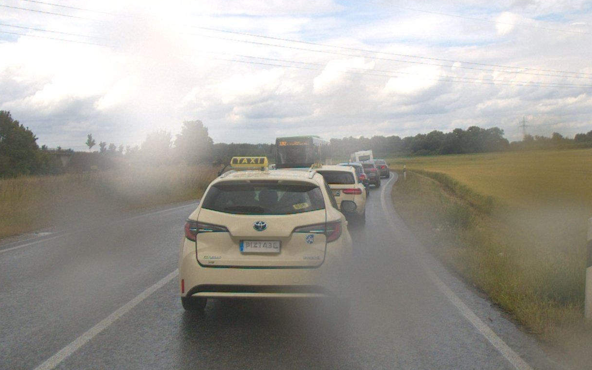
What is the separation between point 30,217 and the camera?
22.1 metres

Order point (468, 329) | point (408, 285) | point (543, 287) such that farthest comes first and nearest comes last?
point (408, 285) > point (543, 287) > point (468, 329)

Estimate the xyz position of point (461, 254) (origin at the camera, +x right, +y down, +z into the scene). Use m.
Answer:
(2.60, 1.03, 12.24)

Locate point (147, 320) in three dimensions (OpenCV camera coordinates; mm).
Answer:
(-1435, 1245, 7593)

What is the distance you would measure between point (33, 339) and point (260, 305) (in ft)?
7.20

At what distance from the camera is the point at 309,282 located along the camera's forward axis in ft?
23.3

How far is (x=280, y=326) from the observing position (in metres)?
7.17

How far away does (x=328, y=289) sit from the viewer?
7193mm

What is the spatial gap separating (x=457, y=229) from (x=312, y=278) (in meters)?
10.5

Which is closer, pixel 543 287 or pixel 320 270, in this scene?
pixel 320 270

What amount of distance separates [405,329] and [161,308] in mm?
2639

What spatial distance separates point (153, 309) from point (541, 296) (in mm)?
4115

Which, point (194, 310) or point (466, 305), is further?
point (466, 305)

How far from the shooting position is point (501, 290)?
9.17 m

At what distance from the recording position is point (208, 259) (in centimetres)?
716

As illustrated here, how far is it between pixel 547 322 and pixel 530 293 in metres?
1.45

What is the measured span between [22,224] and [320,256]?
605 inches

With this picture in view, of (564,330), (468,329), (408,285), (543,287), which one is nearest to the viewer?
(564,330)

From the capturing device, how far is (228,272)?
7.13 metres

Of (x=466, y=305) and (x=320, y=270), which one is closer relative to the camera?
(x=320, y=270)

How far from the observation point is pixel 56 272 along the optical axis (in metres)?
11.2

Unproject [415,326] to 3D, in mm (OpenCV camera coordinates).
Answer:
(1139, 1280, 7437)

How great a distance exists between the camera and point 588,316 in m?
7.35
